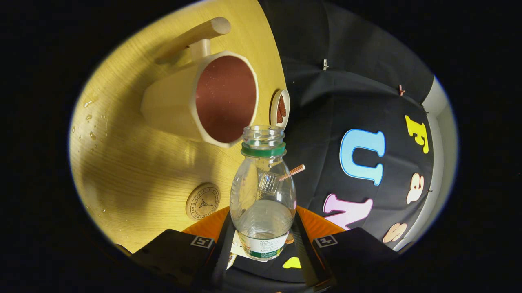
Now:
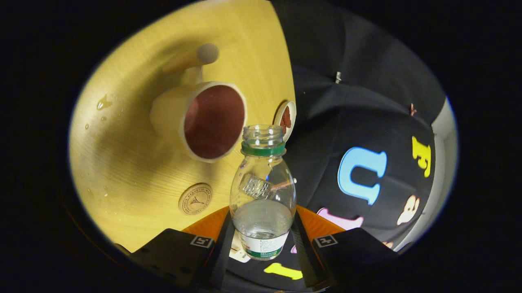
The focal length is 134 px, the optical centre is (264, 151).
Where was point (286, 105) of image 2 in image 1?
[280, 94]
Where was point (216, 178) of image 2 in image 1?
[221, 176]
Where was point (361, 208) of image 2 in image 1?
[369, 189]
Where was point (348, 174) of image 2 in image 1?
[349, 156]
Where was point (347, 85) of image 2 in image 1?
[335, 71]
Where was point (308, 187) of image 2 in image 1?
[313, 174]
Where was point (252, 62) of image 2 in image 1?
[242, 51]
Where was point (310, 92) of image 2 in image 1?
[299, 81]
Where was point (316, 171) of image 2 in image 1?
[318, 157]
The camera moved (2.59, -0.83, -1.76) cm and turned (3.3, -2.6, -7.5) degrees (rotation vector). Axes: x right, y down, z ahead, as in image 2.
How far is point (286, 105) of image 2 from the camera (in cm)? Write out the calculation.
Match in image 1: (280, 94)
Lens distortion: too large to triangulate
Depth ≈ 52.9 cm
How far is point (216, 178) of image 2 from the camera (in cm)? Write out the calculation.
Match in image 1: (221, 176)
Lens distortion: too large to triangulate
Depth ≈ 33.0 cm
